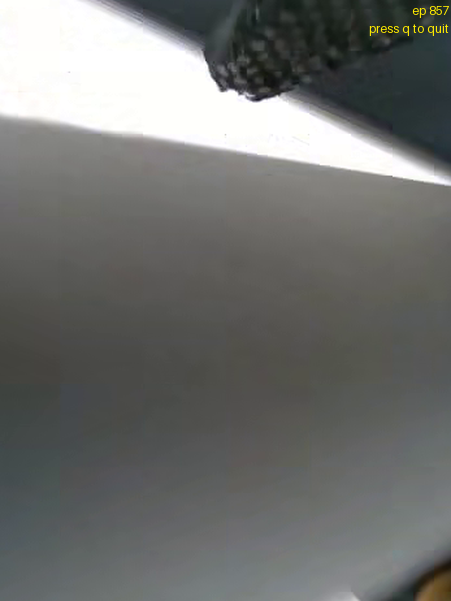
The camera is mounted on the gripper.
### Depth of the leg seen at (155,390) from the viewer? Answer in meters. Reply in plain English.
It's roughly 0.046 m from the lens.

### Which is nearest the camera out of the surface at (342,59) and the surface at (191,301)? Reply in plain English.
The surface at (191,301) is nearer the lens.

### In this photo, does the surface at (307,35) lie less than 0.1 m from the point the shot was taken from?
Yes.

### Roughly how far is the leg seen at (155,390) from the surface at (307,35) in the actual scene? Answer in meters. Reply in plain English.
Straight line: 0.058 m.

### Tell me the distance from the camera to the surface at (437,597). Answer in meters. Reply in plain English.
Roughly 0.064 m.

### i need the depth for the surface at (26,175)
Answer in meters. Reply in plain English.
The surface at (26,175) sits about 0.051 m away.

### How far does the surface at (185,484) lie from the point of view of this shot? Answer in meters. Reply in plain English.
Depth: 0.046 m.

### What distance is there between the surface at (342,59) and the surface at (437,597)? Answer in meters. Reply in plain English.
0.072 m or so.

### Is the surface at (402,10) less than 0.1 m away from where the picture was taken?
Yes.

